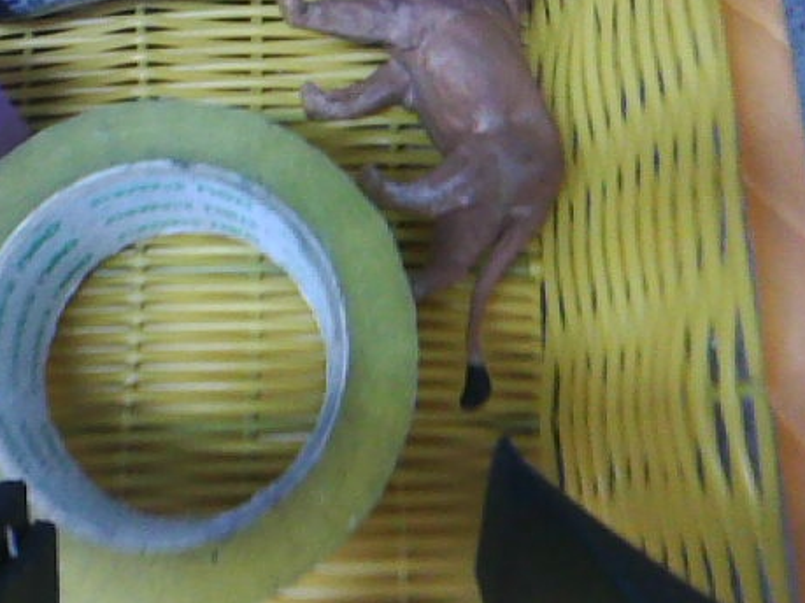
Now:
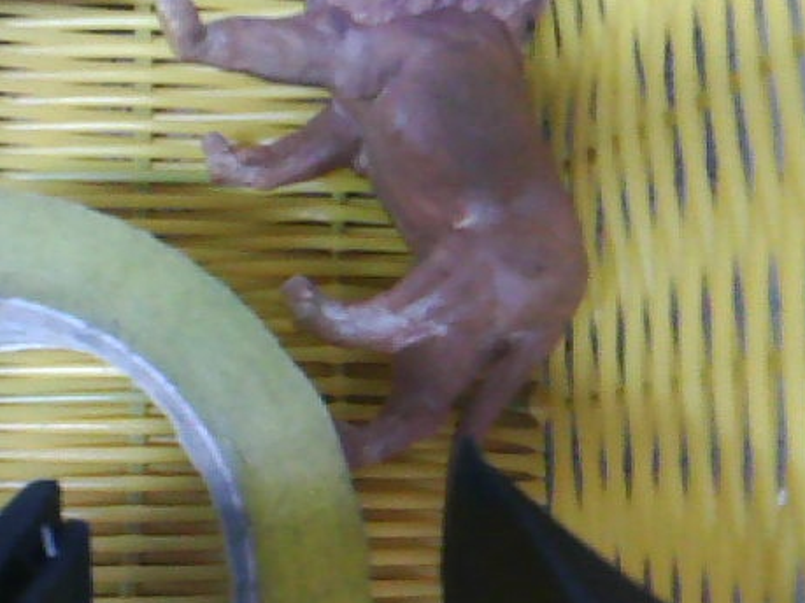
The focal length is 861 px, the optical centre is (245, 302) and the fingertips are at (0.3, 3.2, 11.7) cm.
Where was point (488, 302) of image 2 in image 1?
[495, 181]
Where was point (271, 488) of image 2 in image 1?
[356, 270]
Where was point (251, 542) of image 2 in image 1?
[343, 304]
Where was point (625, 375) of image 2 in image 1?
[591, 235]
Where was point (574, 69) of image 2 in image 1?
[557, 34]
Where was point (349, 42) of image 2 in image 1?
[401, 11]
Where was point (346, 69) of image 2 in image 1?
[398, 28]
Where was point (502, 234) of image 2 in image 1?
[504, 135]
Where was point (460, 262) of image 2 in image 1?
[476, 153]
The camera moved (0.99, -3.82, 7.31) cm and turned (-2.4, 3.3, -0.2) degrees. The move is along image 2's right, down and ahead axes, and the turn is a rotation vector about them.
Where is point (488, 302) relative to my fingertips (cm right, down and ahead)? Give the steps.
Same point in image 1: (495, 181)
Lens distortion: small
Corrected for the turn = (495, 181) rotated by (2.4, -3.3, 0.2) degrees = (444, 147)
Disparity in y = 147 − 302 = -155 px
Pixels from centre = 147 − 302 = -155 px
Depth = (focal length × move down − pixels from centre × move ahead) ÷ disparity = (861 × (-3.82) − (-155) × 7.31) ÷ (-155) = (-3289.02 − (-1133.05)) ÷ (-155) = -2155.97 ÷ (-155) = 13.9 cm
Right of the camera = (x − centre x) × depth ÷ focal length = (488 − 245) × 13.9 ÷ 861 = 3.9 cm
Down from the camera = (y − centre y) × depth ÷ focal length = (302 − 302) × 13.9 ÷ 861 = 0.0 cm
Offset = (right, down, depth) − fingertips = (3.9, 0.0, 13.9) − (0.3, 3.2, 11.7) = (3.6, -3.2, 2.2) cm
Would the fingertips close on that exact spot? no
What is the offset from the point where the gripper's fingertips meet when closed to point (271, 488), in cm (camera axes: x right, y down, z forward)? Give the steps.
Same point in image 1: (356, 270)
Lens distortion: small
Corrected for the turn = (356, 270) rotated by (2.4, -3.3, 0.2) degrees = (306, 234)
Disparity in y = 234 − 488 = -254 px
Pixels from centre = 234 − 302 = -68 px
Depth = (focal length × move down − pixels from centre × move ahead) ÷ disparity = (861 × (-3.82) − (-68) × 7.31) ÷ (-254) = (-3289.02 − (-497.08)) ÷ (-254) = -2791.94 ÷ (-254) = 11.0 cm
Right of the camera = (x − centre x) × depth ÷ focal length = (271 − 245) × 11.0 ÷ 861 = 0.3 cm
Down from the camera = (y − centre y) × depth ÷ focal length = (488 − 302) × 11.0 ÷ 861 = 2.4 cm
Offset = (right, down, depth) − fingertips = (0.3, 2.4, 11.0) − (0.3, 3.2, 11.7) = (0.0, -0.8, -0.7) cm
Would the fingertips close on that exact spot? yes
